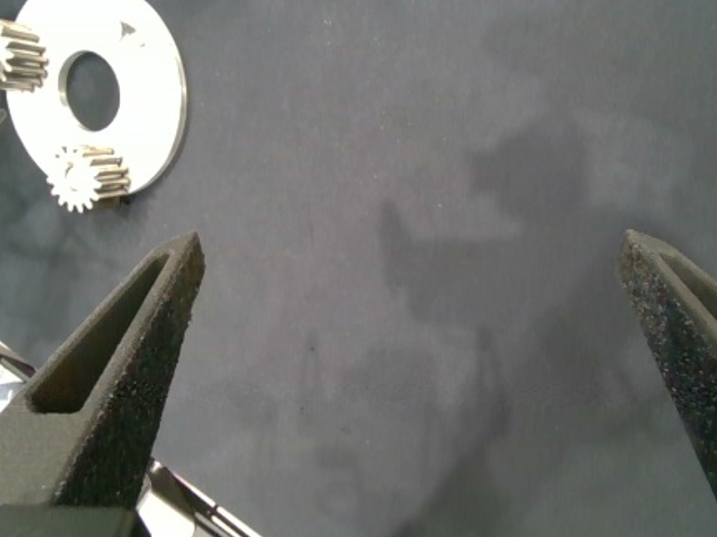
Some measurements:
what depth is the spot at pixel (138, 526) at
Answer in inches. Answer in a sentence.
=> The camera is separated from the spot at pixel (138, 526) by 2.6 inches.
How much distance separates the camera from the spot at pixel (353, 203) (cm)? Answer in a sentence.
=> The spot at pixel (353, 203) lies at roughly 32.4 centimeters from the camera.
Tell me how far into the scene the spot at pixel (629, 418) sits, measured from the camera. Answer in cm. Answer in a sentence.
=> The distance from the camera to the spot at pixel (629, 418) is 30.4 centimeters.
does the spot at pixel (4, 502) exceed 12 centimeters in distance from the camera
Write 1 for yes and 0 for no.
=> 0
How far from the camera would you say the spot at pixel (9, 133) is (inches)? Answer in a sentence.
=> The camera sees the spot at pixel (9, 133) at a depth of 15.3 inches.
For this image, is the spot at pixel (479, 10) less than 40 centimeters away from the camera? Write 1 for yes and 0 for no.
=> 1
